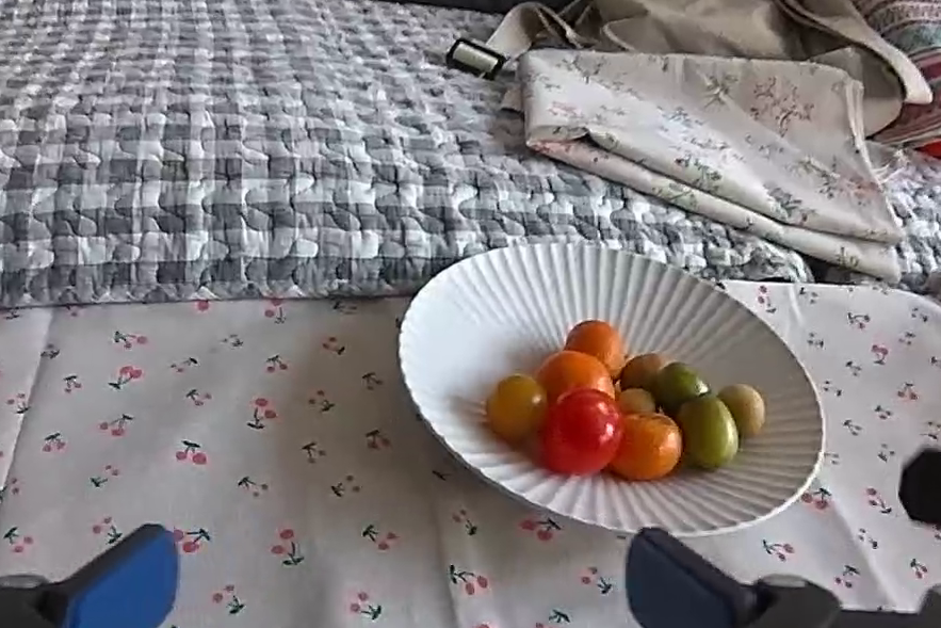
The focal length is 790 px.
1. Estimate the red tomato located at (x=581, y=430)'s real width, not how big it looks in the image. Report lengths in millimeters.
~36 mm
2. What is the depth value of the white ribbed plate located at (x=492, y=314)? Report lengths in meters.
~0.424 m
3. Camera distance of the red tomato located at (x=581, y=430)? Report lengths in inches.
~13.0 in
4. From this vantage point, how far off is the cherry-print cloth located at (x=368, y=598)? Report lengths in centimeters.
~30.4 cm
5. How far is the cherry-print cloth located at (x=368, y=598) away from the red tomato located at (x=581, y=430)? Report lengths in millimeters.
~114 mm
